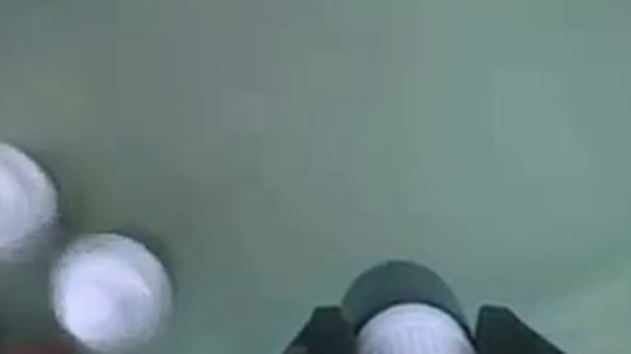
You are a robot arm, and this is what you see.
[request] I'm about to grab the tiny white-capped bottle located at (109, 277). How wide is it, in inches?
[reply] 0.8 inches
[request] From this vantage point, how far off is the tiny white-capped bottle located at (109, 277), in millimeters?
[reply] 137 millimeters
